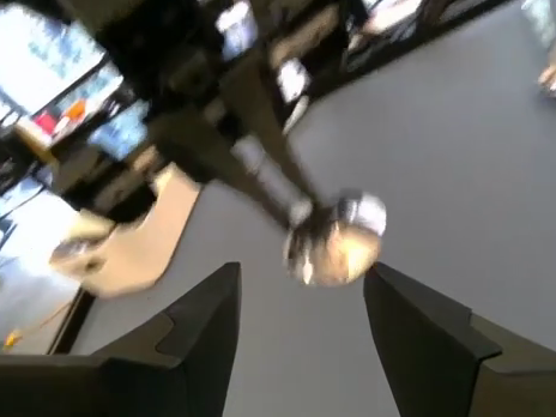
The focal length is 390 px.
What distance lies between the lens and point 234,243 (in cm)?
41.9

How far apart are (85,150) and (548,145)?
307 millimetres

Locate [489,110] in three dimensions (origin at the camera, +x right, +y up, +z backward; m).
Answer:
(0.184, 0.085, -0.343)

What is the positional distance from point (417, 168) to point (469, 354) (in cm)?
30.2

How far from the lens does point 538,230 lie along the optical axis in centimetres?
24.7

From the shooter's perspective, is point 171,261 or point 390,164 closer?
point 390,164

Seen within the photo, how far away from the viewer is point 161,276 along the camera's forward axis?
0.45m

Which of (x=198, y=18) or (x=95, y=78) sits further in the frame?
(x=95, y=78)

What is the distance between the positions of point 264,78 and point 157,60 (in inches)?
2.07

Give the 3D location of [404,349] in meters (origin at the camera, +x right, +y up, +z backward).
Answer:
(0.027, -0.030, -0.083)

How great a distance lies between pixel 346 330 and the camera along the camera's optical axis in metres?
0.27

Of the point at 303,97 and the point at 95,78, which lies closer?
the point at 303,97

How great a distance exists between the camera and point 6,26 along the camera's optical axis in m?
2.87

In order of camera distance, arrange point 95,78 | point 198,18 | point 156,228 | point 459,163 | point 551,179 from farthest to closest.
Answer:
1. point 95,78
2. point 156,228
3. point 459,163
4. point 551,179
5. point 198,18

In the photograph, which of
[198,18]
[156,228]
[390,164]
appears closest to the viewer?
[198,18]

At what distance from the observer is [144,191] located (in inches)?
8.66

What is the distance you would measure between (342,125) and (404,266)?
0.743 ft

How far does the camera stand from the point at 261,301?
33.8cm

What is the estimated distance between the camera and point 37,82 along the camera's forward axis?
311.4 cm

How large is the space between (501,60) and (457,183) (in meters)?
0.16

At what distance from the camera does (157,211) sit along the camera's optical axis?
0.46 meters

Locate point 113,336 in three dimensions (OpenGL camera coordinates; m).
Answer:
(-0.185, -0.143, -0.428)

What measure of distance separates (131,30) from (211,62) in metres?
0.04
